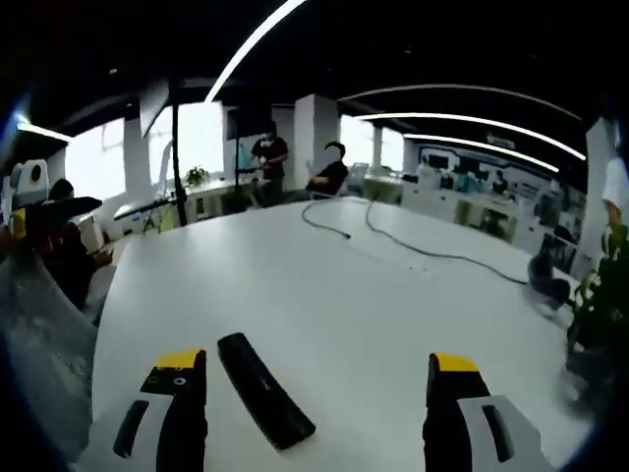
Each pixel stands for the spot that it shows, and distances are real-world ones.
| point-to-point distance the spot at pixel column 225, row 174–the spot at pixel column 287, row 166 | 1.21 meters |
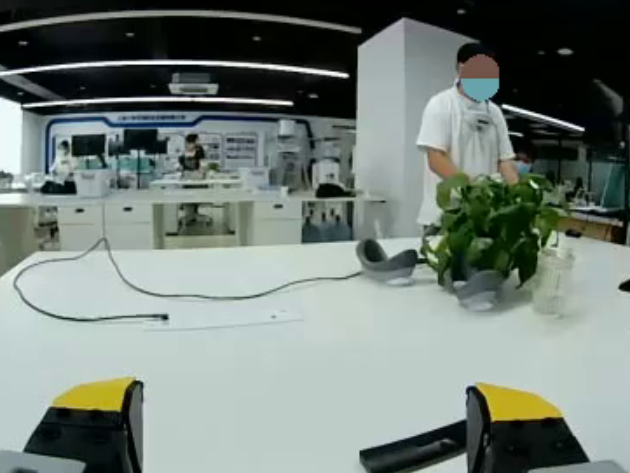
| point-to-point distance the slim black remote control at column 416, row 449–the white table at column 255, row 365 | 0.26 meters |
